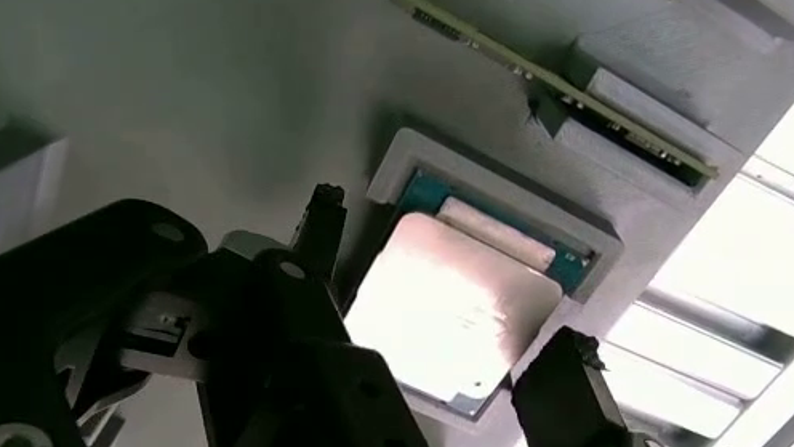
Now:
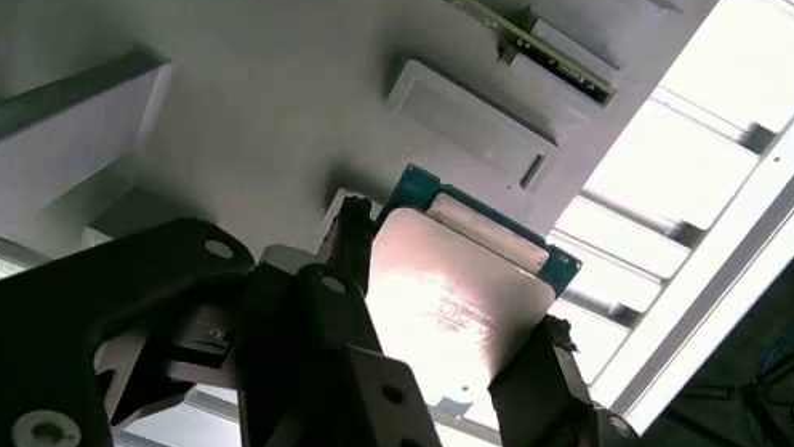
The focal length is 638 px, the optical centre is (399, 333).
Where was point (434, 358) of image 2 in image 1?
out of view
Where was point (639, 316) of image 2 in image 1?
[708, 442]
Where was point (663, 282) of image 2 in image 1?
[743, 403]
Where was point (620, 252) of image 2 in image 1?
[688, 366]
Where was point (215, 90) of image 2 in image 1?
[129, 168]
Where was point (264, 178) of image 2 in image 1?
hidden
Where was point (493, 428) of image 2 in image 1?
out of view
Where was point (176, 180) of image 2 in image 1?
hidden
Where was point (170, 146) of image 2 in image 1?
hidden
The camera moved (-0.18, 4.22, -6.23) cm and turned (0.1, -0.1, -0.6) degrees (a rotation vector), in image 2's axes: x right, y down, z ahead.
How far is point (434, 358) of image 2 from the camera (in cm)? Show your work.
Same point in image 1: out of view, so can't triangulate
Depth ≈ 15.2 cm
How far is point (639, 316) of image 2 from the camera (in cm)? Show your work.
Same point in image 1: (708, 442)
Lens distortion: small
With the camera's turn undone = (708, 442) rotated by (-0.1, 0.1, 0.6) degrees = (708, 446)
Disparity in y = 446 - 316 = 130 px
Pixels from centre = 446 - 333 = 113 px
Depth = (focal length * move down - pixels from centre * move ahead) / disparity = (638 * 4.22 - 113 * (-6.23)) / 130 = (2692.36 - (-703.99)) / 130 = 3396.35 / 130 = 26.1 cm
